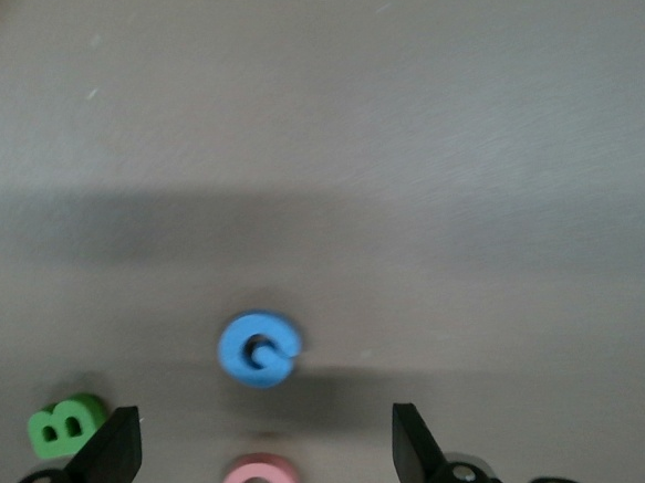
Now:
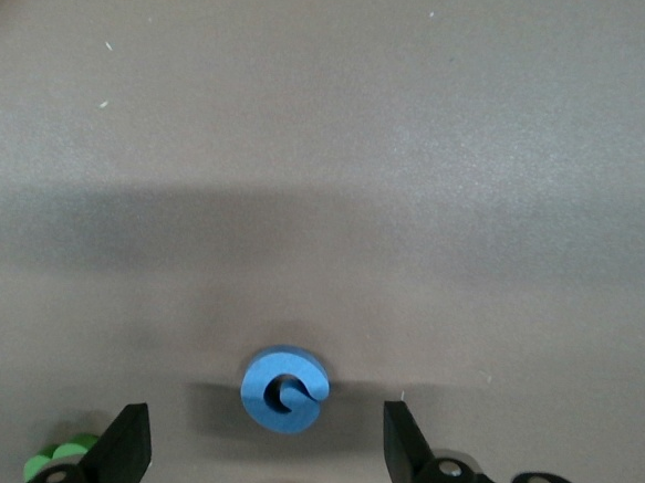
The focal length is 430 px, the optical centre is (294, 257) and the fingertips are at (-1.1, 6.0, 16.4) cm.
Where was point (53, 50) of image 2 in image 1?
[45, 45]
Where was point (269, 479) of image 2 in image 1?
[247, 431]
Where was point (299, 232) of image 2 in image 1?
[289, 228]
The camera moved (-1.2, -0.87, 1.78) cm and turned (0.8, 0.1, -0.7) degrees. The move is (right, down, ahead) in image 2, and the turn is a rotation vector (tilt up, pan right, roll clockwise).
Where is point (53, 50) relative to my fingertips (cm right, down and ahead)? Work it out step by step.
Same point in image 1: (45, 45)
Lens distortion: small
Without the rotation = (45, 45) rotated by (-0.8, -0.1, 0.7) degrees = (48, 49)
Disparity in x = 48 - 53 = -5 px, too small to triangulate
Depth by eye: about 15.2 cm
Right of the camera = (x - centre x) * depth / focal length = (53 - 294) * 15.2 / 430 = -8.5 cm
Down from the camera = (y - centre y) * depth / focal length = (50 - 257) * 15.2 / 430 = -7.3 cm
From the fingertips = (right, down, depth) - fingertips = (-8.5, -7.3, 15.2) - (-1.1, 6.0, 16.4) = (-7.4, -13.3, -1.2) cm
Between the fingers? no
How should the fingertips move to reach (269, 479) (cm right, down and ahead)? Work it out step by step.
Same point in image 1: (247, 431)
Lens distortion: small
Without the rotation = (247, 431) rotated by (-0.8, -0.1, 0.7) degrees = (244, 437)
Disparity in y = 437 - 479 = -42 px
Pixels from centre = 437 - 257 = 180 px
Depth = (focal length * move down - pixels from centre * move ahead) / disparity = (430 * (-0.87) - 180 * 1.78) / (-42) = (-374.1 - 320.4) / (-42) = -694.5 / (-42) = 16.5 cm
Right of the camera = (x - centre x) * depth / focal length = (269 - 294) * 16.5 / 430 = -1.0 cm
Down from the camera = (y - centre y) * depth / focal length = (479 - 257) * 16.5 / 430 = 8.5 cm
From the fingertips = (right, down, depth) - fingertips = (-1.0, 8.5, 16.5) - (-1.1, 6.0, 16.4) = (0.1, 2.5, 0.1) cm
Between the fingers? no
